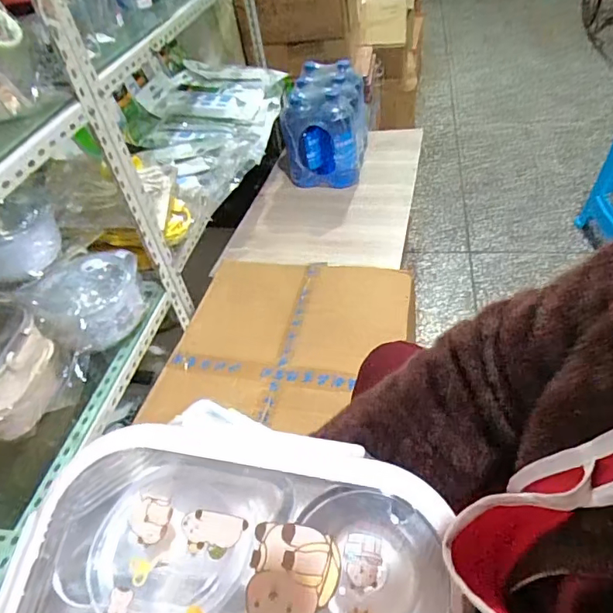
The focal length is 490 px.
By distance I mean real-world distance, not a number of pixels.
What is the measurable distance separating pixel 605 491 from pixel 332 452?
157 mm

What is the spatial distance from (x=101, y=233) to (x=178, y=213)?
0.497ft

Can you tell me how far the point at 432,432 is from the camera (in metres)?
0.365

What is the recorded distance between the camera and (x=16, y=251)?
80.3 cm

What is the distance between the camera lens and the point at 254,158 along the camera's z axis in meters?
1.245

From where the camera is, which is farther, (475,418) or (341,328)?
(341,328)

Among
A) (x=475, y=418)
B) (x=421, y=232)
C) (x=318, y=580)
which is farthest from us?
(x=421, y=232)

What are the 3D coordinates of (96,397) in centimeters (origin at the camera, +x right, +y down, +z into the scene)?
(-32.9, 14.2, 79.6)

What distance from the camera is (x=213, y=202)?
3.676ft

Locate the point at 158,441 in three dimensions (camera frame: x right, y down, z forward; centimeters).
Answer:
(-9.3, 8.5, 31.8)

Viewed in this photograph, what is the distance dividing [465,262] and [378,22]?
3.369 feet

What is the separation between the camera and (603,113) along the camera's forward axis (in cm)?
212.3

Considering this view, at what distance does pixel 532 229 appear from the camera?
1.659m

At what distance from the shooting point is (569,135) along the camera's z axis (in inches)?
81.38

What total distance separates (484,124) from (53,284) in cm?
196.6

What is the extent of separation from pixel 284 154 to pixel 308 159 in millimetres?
235

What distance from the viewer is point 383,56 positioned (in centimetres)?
188.0

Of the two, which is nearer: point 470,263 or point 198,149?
point 198,149

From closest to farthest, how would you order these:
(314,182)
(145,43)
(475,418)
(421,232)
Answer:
1. (475,418)
2. (145,43)
3. (314,182)
4. (421,232)

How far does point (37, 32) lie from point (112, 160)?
19.1 cm

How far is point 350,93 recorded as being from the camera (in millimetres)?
1358

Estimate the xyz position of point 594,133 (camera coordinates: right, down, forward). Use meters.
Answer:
(1.235, -0.740, 2.025)

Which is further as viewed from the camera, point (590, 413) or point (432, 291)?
point (432, 291)
